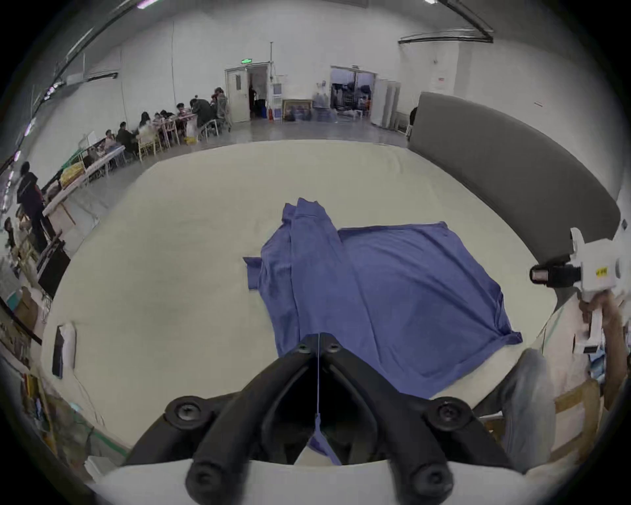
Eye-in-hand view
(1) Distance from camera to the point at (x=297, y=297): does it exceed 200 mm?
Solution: Yes.
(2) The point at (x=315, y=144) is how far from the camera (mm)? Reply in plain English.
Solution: By my estimate, the point at (x=315, y=144) is 1019 mm from the camera.
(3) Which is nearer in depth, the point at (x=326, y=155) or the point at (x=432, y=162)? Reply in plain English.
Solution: Looking at the point at (x=326, y=155) and the point at (x=432, y=162), what sits nearer the lens is the point at (x=326, y=155).
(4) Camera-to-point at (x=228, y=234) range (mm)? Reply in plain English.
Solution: The point at (x=228, y=234) appears at a camera distance of 427 mm.
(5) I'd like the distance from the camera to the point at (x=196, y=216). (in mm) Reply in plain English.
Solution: The distance between the lens and the point at (x=196, y=216) is 479 mm.
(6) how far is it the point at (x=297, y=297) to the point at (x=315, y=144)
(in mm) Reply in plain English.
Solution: The distance from the point at (x=297, y=297) to the point at (x=315, y=144) is 1025 mm.
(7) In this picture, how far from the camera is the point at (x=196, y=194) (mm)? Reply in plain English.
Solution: Measured from the camera, the point at (x=196, y=194) is 572 mm away.
